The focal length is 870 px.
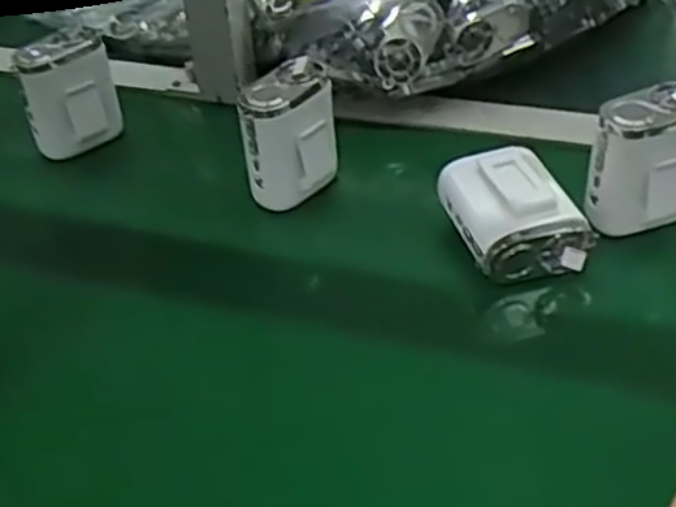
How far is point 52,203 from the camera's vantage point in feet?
2.139

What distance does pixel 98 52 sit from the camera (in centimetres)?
63.7

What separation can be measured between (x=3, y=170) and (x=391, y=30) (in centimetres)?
31.6

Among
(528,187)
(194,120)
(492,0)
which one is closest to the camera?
(528,187)

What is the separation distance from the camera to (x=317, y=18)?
0.670m

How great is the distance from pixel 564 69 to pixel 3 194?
0.464 m

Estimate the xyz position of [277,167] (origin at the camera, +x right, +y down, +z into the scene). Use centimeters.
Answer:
(-4.0, -5.7, 57.3)

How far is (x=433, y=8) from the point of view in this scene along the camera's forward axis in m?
0.639

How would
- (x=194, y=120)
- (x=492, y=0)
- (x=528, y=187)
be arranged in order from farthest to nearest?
(x=194, y=120) → (x=492, y=0) → (x=528, y=187)

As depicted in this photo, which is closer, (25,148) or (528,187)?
(528,187)

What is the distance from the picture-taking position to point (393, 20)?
64.9 cm

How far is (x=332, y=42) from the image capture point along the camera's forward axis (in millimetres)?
671

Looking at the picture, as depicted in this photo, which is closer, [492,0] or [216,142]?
[492,0]

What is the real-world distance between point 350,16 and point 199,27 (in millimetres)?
123

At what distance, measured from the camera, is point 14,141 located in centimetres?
69.9

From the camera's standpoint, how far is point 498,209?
1.683ft

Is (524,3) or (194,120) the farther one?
(194,120)

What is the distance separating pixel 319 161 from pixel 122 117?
190 millimetres

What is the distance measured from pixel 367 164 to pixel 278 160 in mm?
154

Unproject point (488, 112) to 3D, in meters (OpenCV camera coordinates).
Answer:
(0.116, -0.109, 0.671)

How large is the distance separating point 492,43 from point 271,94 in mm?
190

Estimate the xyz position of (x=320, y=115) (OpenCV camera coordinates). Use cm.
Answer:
(-1.2, -9.2, 57.7)

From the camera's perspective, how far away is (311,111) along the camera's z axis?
57.4cm
